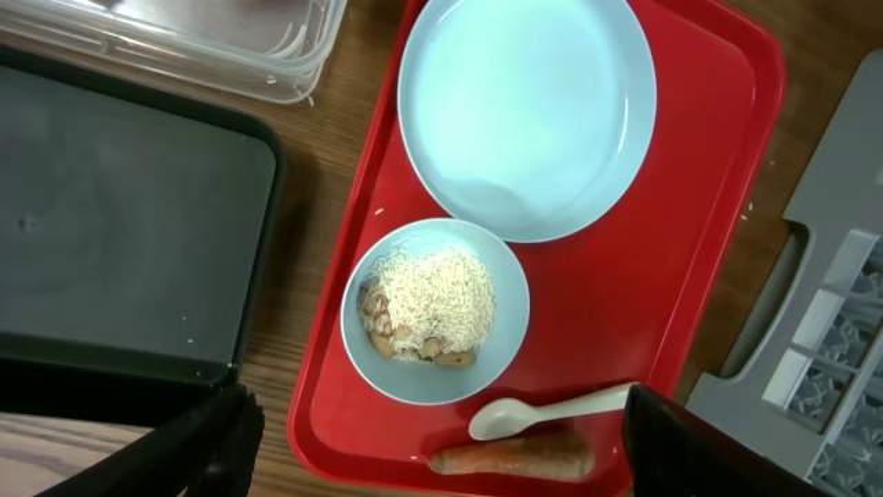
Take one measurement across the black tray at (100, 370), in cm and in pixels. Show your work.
Real size ≈ 19.4 cm
Edge pixels: (109, 422), (145, 87)
Size in the image = √((145 - 109)² + (422 - 87)²) = 337 px
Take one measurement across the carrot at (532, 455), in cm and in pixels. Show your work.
Real size ≈ 12.8 cm
Edge pixels: (432, 455), (593, 455)
Size in the image = 593 - 432 = 161 px
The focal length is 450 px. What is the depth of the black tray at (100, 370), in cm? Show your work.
Distance = focal length · real size / size in the image = 450 · 19.4 / 337 = 25.9 cm
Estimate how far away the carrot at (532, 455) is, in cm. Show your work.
Distance = focal length · real size / size in the image = 450 · 12.8 / 161 = 35.8 cm
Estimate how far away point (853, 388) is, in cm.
30.5
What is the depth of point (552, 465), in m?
0.343
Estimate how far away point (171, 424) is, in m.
0.073
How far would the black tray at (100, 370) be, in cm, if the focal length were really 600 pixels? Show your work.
Distance = focal length · real size / size in the image = 600 · 19.4 / 337 = 34.5 cm
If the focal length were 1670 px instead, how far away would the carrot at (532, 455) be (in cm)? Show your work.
Distance = focal length · real size / size in the image = 1670 · 12.8 / 161 = 132.8 cm
